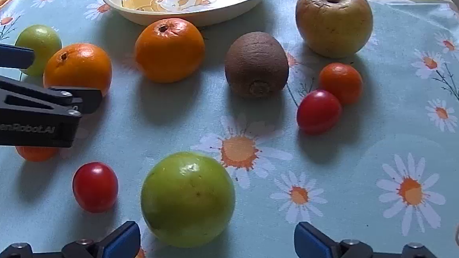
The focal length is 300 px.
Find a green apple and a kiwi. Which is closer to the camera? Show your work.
Green apple: pixel (188, 197), depth ≈ 14.6 cm
Kiwi: pixel (256, 63), depth ≈ 20.5 cm
Comparison: 14.6 < 20.5
Closer to the camera: green apple
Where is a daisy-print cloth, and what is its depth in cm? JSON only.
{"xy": [424, 156], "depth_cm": 19.7}
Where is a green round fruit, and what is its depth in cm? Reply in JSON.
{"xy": [40, 38], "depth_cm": 23.3}
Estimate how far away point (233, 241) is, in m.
0.177
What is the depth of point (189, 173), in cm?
15.0
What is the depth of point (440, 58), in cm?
25.5
